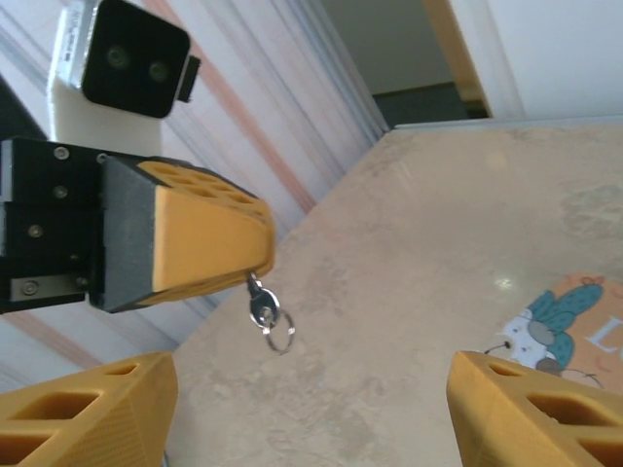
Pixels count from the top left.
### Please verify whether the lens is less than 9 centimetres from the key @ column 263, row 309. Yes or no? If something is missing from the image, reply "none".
no

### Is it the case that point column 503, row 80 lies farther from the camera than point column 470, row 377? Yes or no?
yes

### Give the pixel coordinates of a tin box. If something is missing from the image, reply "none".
none

